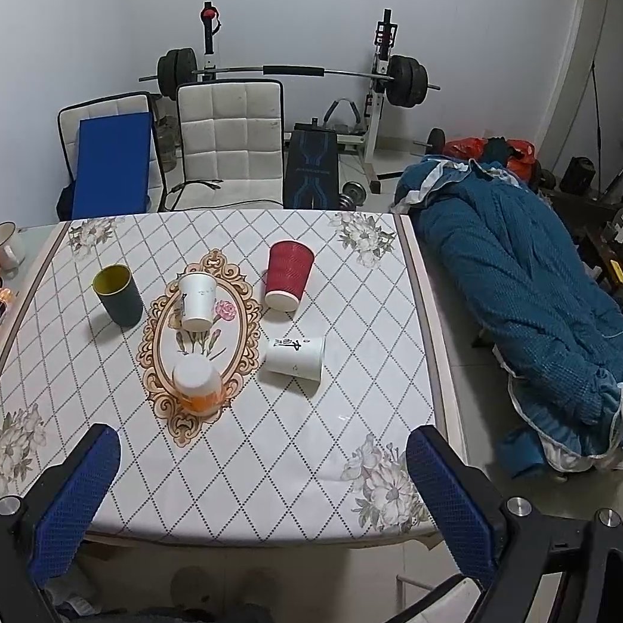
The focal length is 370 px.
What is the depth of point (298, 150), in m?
1.997
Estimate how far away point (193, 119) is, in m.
1.242
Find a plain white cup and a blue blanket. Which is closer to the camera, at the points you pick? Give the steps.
Plain white cup: pixel (199, 289), depth ≈ 63.8 cm
Blue blanket: pixel (570, 354), depth ≈ 89.9 cm
Compare the depths: 63.8 < 89.9
Closer: plain white cup
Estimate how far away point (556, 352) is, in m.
0.913
